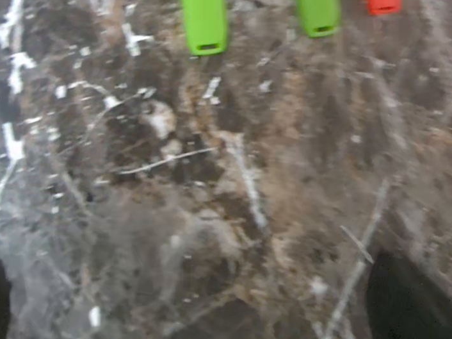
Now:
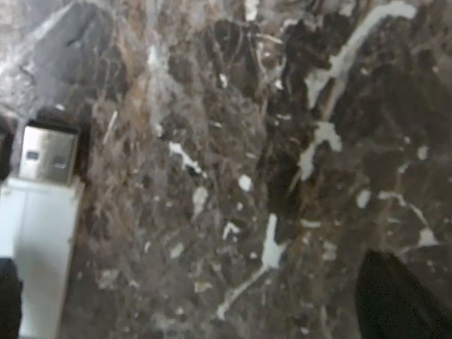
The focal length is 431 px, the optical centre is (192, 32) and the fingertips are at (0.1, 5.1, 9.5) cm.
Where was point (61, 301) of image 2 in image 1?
out of view
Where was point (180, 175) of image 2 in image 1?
out of view
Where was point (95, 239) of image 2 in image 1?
out of view
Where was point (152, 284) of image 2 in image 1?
out of view
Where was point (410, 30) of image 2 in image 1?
out of view
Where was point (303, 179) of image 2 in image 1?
[17, 93]
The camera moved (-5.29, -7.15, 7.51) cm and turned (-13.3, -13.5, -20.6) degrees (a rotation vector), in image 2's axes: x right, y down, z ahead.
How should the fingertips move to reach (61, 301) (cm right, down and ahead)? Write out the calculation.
Same point in image 1: out of view, so can't triangulate
Depth by eye ≈ 10.4 cm
Right of the camera ≈ -3.2 cm
Down from the camera ≈ 6.1 cm
Offset = (right, down, depth) − fingertips = (-3.2, 6.1, 10.4) − (0.1, 5.1, 9.5) = (-3.3, 1.0, 0.9) cm
Is that point where the fingertips would close? maybe
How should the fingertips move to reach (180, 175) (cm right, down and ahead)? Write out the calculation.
Same point in image 1: out of view, so can't triangulate
Depth by eye ≈ 10.7 cm
Right of the camera ≈ -0.3 cm
Down from the camera ≈ 3.3 cm
Offset = (right, down, depth) − fingertips = (-0.3, 3.3, 10.7) − (0.1, 5.1, 9.5) = (-0.4, -1.8, 1.2) cm
Is that point where the fingertips would close? no
